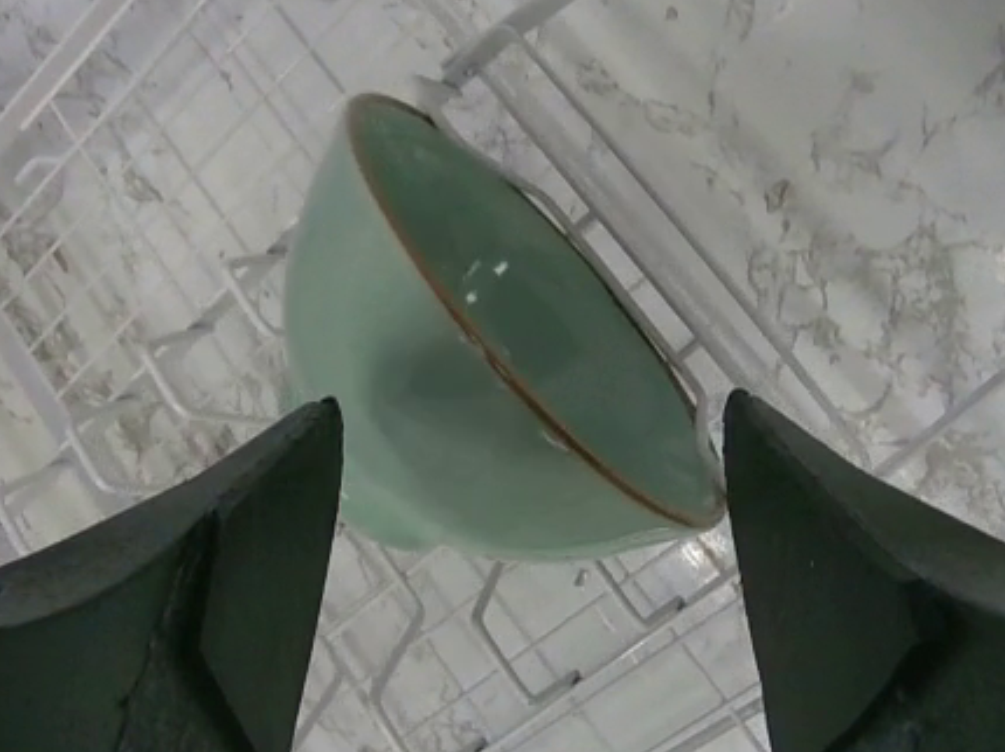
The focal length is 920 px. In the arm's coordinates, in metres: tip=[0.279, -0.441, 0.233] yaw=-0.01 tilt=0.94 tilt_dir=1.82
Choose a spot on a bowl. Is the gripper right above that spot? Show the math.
Bowl: pixel (520, 426)
Going straight down, the gripper lands at: (531, 416)
Error right in the image ≈ -0.002 m
Error up in the image ≈ -0.002 m
Image right, in the arm's axes = (cos(yaw), sin(yaw)) = (cos(-0.01), sin(-0.01)) = (1.000, -0.010)
Image up, in the arm's axes = (-sin(yaw), cos(yaw)) = (0.010, 1.000)
Move = error right × image right + error up × image up = -0.002 × (1.000, -0.010) + (-0.002) × (0.010, 1.000) = (-0.002, -0.002) m
Target = tip + move = (0.279, -0.441) + (-0.002, -0.002) = (0.277, -0.443) m
Length of the move = √((-0.002)² + (-0.002)²) = 0.003 m
Lined up (within 0.02 m)? 0.003 < 0.02, so yes
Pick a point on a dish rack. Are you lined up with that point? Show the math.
Dish rack: pixel (99, 199)
Going straight down, the gripper lands at: (531, 416)
Error right in the image ≈ -0.311 m
Error up in the image ≈ 0.077 m
Image right, in the arm's axes = (cos(yaw), sin(yaw)) = (cos(-0.01), sin(-0.01)) = (1.000, -0.010)
Image up, in the arm's axes = (-sin(yaw), cos(yaw)) = (0.010, 1.000)
Move = error right × image right + error up × image up = -0.311 × (1.000, -0.010) + 0.077 × (0.010, 1.000) = (-0.310, 0.080) m
Target = tip + move = (0.279, -0.441) + (-0.310, 0.080) = (-0.031, -0.361) m
Length of the move = √((-0.310)² + 0.080²) = 0.320 m
Lined up (within 0.02 m)? 0.320 ≥ 0.02, so no
